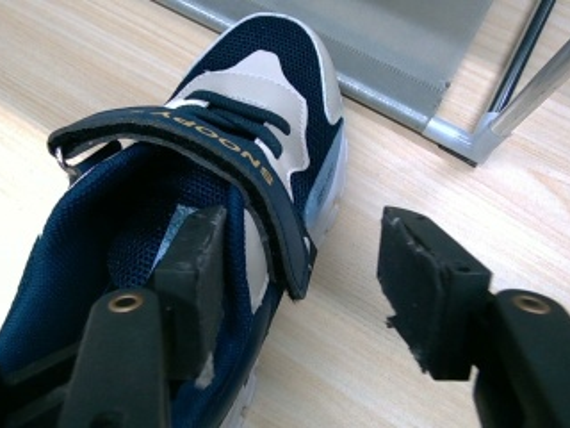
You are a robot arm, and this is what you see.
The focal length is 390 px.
### What's the camera's distance to the point at <136, 90>, in mm? Leave out the unit.
219

### In three-dimensional space, how far apart are the point at <282, 90> and the point at <285, 45>, in mm? Leave out the unit.
24

### Does the point at <186, 257> sit beyond the 100 millimetres mark from the camera?
no

### Please report the distance between the lens and the point at <282, 90>. Report lengths in mm. Leave out the unit.
154

